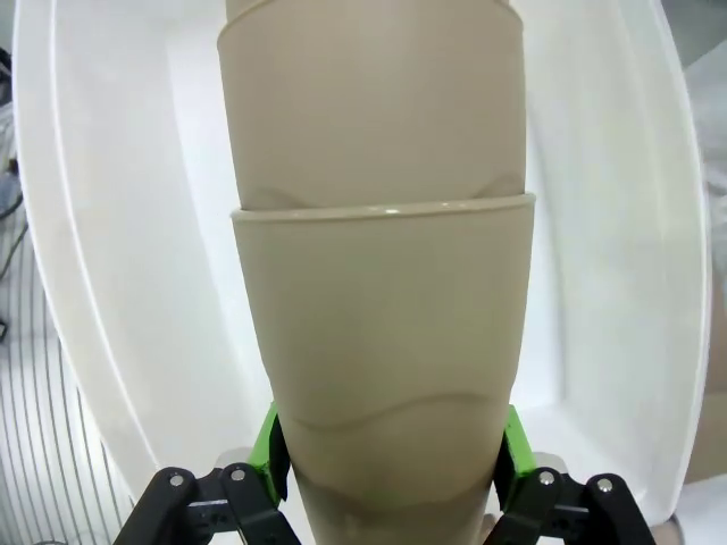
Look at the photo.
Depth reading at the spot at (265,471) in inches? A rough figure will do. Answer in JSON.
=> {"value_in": 4}
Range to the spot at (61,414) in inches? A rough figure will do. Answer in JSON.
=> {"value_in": 17}
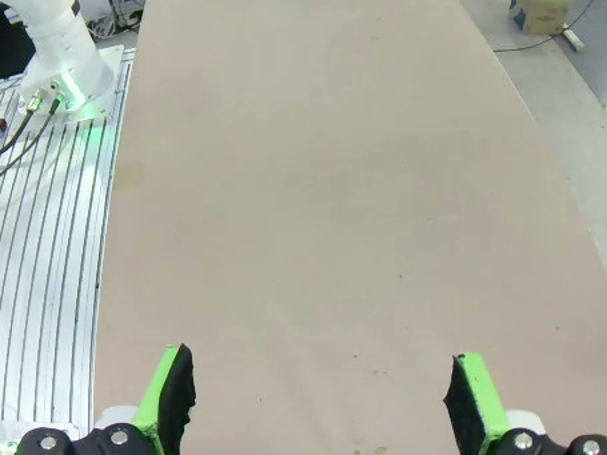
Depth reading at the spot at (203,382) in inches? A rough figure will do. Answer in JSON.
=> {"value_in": 18}
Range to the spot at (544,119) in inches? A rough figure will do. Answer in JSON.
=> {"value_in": 71}
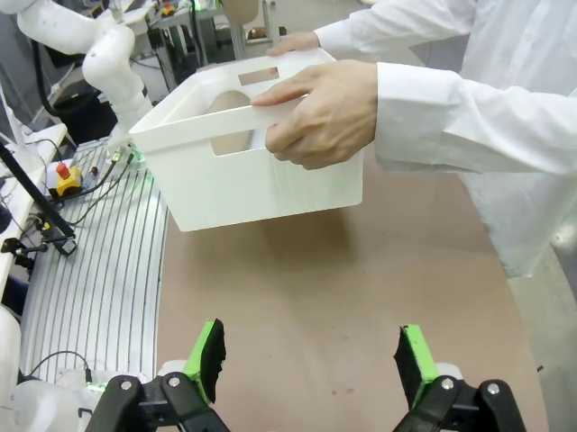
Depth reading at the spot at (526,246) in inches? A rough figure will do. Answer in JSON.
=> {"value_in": 19}
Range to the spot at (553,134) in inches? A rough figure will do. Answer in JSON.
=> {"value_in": 10}
